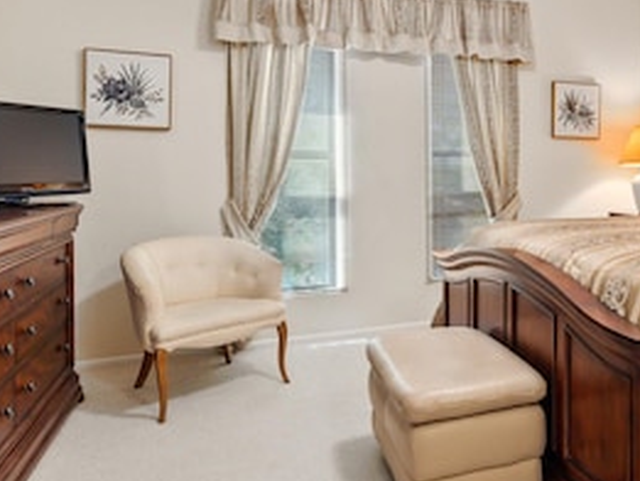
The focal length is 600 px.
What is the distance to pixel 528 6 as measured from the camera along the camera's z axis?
4.28 m

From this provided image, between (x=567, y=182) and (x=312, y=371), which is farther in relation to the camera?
(x=567, y=182)

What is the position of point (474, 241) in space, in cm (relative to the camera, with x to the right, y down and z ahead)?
(80, 0, 292)

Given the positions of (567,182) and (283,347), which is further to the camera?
(567,182)

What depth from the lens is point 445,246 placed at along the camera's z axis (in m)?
4.53

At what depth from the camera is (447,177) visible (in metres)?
4.46

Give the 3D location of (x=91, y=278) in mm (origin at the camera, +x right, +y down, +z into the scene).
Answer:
(-1276, 180, 4159)

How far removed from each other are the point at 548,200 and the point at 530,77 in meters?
1.01

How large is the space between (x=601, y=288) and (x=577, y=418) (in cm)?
46

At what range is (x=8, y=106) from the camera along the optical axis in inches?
129

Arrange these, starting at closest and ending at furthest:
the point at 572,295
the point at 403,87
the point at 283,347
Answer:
the point at 572,295 → the point at 283,347 → the point at 403,87

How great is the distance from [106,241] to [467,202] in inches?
95.6

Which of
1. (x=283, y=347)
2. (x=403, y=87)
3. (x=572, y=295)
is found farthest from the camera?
(x=403, y=87)

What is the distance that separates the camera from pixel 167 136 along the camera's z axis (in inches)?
162

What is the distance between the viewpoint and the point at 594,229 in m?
2.61

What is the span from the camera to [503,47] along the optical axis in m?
4.23

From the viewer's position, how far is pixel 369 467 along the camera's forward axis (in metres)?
2.60

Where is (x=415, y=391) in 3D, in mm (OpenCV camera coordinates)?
(341, 482, 2017)

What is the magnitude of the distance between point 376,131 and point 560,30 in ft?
5.84

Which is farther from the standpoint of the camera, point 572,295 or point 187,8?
point 187,8

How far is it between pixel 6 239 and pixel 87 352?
185cm

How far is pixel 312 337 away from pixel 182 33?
86.4 inches

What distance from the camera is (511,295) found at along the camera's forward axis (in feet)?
7.93
